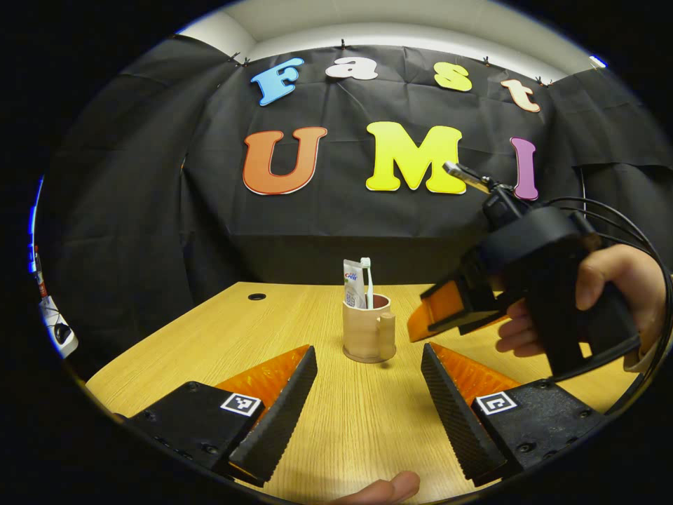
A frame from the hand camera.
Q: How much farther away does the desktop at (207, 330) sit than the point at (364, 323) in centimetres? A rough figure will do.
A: 9 cm.
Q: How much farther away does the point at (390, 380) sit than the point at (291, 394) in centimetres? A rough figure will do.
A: 16 cm.
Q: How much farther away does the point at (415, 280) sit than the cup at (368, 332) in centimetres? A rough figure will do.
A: 41 cm.
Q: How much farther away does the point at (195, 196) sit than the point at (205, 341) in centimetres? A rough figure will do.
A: 30 cm.
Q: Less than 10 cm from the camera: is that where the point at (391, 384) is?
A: No.
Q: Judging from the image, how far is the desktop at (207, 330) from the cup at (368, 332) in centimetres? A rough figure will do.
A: 34 cm.
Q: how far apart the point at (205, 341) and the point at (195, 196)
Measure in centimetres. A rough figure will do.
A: 56 cm.
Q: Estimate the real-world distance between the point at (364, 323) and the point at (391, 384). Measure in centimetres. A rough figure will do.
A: 11 cm.
